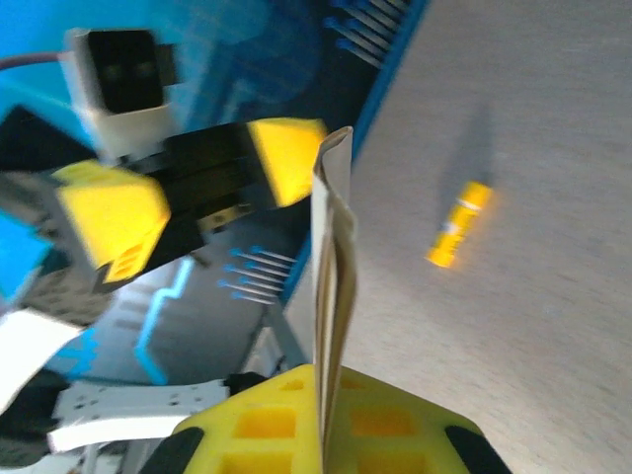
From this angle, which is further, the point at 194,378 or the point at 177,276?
the point at 194,378

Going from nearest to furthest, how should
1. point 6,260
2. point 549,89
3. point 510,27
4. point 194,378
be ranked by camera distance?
point 549,89 → point 510,27 → point 6,260 → point 194,378

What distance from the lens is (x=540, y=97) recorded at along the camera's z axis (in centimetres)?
40.6

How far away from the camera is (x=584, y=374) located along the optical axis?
0.976 ft

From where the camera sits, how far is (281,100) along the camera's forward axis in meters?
0.706

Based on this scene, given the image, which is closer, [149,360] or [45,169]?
[45,169]

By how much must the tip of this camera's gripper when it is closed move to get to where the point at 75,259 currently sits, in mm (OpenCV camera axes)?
(-102, -27, 67)

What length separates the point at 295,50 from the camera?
684 mm

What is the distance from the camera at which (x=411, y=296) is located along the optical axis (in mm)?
489

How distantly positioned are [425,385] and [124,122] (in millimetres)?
386

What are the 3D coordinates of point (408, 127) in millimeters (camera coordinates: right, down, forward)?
(142, -177, 602)

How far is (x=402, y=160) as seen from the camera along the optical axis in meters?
0.590

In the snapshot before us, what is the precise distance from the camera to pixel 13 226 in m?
0.632

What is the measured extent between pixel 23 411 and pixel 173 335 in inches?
15.01

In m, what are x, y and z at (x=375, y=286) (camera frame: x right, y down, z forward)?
(0.084, 0.066, 0.558)

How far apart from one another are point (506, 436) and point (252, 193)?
0.988 feet

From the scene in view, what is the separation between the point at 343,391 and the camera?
7.6 centimetres

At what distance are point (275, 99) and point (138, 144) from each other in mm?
517

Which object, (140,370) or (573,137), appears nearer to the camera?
(573,137)

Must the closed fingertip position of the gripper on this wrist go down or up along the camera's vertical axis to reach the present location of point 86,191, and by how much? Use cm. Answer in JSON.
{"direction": "up", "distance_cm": 5.3}

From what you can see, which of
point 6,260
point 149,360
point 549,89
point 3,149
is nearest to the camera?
point 3,149

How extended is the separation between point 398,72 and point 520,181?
37.0cm

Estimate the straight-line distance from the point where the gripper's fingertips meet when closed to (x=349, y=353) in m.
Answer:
0.494

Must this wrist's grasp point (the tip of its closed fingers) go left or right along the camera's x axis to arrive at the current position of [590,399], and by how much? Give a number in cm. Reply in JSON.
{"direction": "right", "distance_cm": 20.5}

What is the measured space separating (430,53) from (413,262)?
1.130 ft

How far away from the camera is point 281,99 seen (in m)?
0.706

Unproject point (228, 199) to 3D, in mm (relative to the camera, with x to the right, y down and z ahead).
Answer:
(-60, -28, 261)
